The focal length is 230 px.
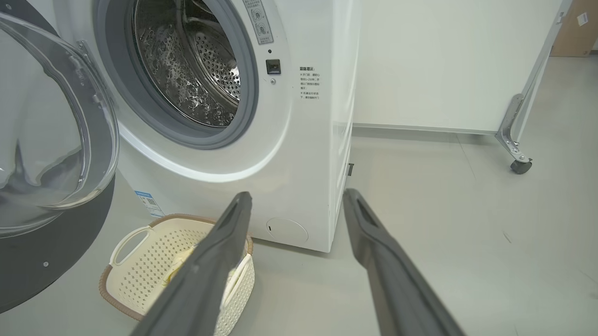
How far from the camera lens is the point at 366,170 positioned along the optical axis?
86.2cm

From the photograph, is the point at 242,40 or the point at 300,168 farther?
the point at 300,168

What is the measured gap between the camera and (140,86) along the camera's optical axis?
0.47m

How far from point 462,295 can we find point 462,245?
0.462ft

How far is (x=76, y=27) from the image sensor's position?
0.39 meters

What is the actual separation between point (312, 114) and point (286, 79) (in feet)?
0.21

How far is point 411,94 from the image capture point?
88.3 cm

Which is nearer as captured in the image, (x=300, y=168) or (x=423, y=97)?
(x=300, y=168)

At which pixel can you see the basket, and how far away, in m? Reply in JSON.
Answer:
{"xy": [138, 233], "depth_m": 0.512}

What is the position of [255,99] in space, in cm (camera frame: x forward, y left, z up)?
(38.4, 7.1, 11.2)

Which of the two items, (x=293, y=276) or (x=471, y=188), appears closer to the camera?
(x=293, y=276)

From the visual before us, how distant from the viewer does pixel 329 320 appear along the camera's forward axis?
47.4cm

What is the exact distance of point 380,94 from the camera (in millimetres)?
911

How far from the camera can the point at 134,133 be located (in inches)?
20.29

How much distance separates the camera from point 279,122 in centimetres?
39.3

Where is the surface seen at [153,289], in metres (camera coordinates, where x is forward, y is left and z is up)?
(0.532, 0.338, -0.283)

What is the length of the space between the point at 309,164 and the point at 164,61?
417 mm

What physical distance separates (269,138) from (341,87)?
15.0 cm
